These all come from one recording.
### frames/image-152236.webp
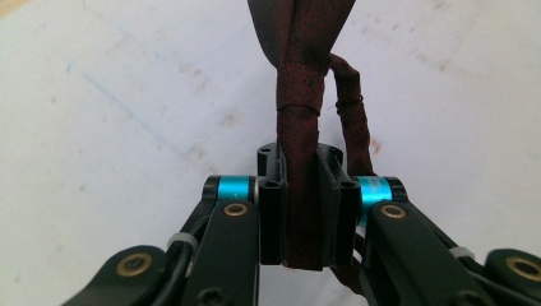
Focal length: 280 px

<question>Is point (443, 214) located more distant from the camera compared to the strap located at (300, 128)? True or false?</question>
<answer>True</answer>
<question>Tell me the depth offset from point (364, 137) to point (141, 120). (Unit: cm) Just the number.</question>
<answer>7.2</answer>
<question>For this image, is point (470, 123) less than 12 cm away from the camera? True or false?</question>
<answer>False</answer>
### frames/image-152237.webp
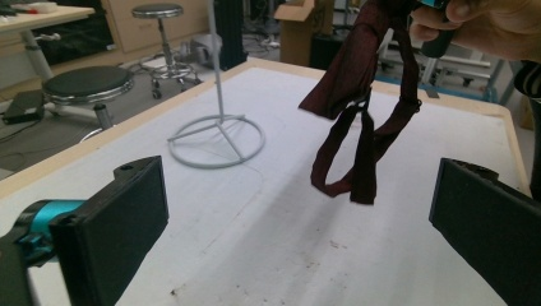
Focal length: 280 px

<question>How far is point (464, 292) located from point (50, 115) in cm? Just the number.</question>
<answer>237.4</answer>
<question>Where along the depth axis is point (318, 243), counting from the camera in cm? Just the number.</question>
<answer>26.5</answer>
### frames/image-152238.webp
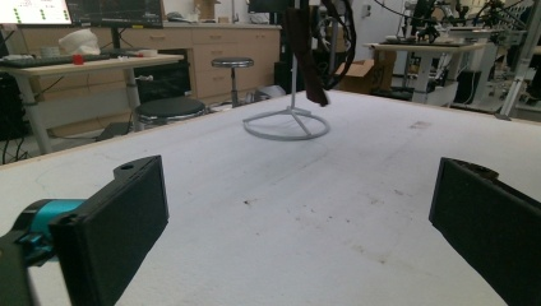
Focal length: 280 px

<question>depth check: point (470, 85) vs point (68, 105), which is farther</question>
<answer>point (470, 85)</answer>
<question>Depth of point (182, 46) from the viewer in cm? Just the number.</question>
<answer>262.6</answer>
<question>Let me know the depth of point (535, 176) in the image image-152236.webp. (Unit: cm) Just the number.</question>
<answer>18.1</answer>
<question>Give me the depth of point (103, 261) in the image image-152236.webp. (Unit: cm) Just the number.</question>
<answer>17.5</answer>
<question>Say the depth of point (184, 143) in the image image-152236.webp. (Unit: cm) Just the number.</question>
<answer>20.6</answer>
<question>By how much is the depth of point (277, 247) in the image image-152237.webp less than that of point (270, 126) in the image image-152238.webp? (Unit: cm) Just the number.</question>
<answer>18.6</answer>
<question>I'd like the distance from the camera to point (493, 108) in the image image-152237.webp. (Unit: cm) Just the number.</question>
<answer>49.8</answer>
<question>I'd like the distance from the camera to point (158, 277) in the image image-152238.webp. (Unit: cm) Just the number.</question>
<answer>17.7</answer>
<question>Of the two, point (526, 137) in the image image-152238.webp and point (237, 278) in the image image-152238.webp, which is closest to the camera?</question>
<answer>point (237, 278) in the image image-152238.webp</answer>
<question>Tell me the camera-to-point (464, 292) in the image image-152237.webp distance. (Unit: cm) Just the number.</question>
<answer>22.7</answer>
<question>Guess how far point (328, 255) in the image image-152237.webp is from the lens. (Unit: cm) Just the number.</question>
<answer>25.3</answer>
